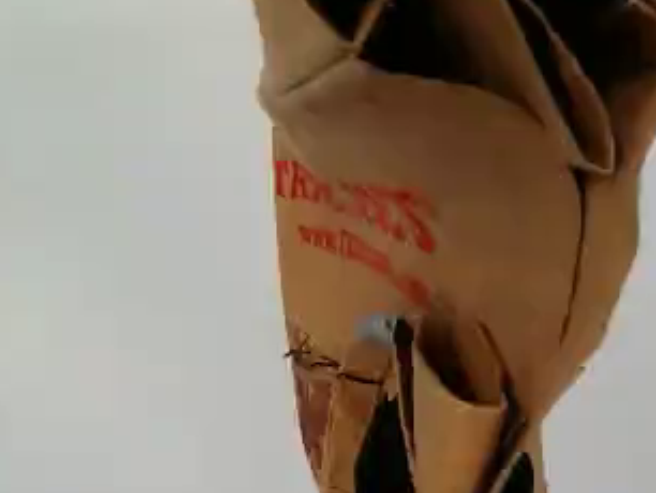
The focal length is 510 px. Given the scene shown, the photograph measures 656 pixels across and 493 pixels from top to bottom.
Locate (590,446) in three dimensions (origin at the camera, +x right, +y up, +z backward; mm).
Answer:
(431, -333, -755)

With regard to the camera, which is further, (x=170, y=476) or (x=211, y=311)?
(x=211, y=311)

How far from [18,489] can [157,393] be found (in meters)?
0.251

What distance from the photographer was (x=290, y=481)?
829 millimetres

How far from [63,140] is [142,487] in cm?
80.3

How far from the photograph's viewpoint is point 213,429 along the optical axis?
0.899 m

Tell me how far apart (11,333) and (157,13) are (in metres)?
0.879

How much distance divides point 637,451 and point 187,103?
119.6cm

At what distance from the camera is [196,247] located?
1.098 meters

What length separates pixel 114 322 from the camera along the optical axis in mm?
1039

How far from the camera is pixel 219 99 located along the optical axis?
51.26 inches

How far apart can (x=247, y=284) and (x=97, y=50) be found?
0.793 metres

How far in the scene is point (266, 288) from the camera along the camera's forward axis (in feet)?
3.360

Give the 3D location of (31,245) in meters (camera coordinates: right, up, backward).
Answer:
(-0.575, -0.006, -1.165)

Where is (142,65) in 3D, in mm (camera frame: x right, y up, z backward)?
(-427, 426, -1398)

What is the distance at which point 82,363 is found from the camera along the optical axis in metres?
1.007

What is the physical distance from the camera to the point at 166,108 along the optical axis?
1.311m

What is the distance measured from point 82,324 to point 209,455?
1.183 feet

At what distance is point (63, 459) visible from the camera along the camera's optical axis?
922 mm
